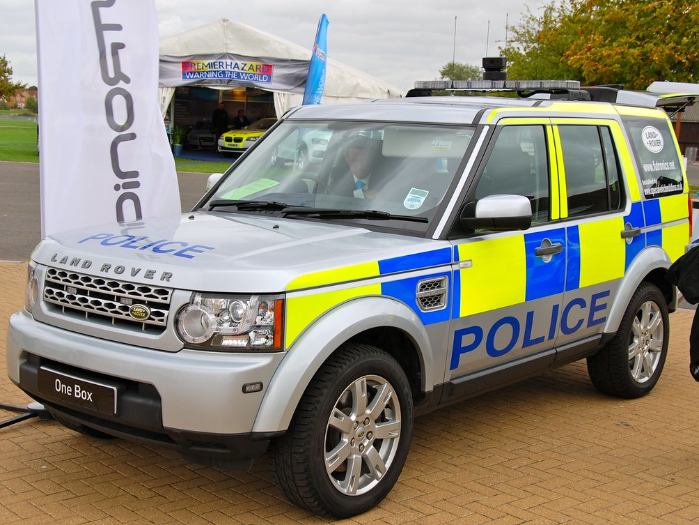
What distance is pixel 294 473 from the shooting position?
378cm

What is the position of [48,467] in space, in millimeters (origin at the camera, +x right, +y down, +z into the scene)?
(-1581, 1075, 4585)

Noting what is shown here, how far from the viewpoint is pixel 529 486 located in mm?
4557

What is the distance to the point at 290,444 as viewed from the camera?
3764 mm

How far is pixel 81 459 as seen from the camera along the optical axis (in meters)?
4.71

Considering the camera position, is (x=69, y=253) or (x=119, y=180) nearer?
(x=69, y=253)

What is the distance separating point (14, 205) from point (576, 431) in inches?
509

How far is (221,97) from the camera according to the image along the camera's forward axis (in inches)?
1349

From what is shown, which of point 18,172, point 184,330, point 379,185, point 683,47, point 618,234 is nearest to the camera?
point 184,330

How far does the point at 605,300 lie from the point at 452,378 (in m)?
1.61

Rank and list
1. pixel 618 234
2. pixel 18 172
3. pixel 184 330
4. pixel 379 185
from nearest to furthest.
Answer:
pixel 184 330 → pixel 379 185 → pixel 618 234 → pixel 18 172

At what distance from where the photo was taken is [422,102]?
5.68 m

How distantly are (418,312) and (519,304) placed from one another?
2.94 ft

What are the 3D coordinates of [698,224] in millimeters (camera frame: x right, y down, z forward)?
(3974, -428, 9923)

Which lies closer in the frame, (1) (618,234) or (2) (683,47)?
(1) (618,234)

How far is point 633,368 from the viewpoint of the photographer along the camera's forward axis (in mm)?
6231

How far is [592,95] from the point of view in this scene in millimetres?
6556

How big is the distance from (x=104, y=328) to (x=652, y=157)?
4239mm

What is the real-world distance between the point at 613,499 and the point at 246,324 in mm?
2167

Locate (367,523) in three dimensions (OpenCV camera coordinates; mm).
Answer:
(85, 1204, 4035)

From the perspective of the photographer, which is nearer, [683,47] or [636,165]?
[636,165]

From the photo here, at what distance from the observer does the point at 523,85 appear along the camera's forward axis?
6400 mm

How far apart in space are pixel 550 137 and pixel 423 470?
7.10 feet
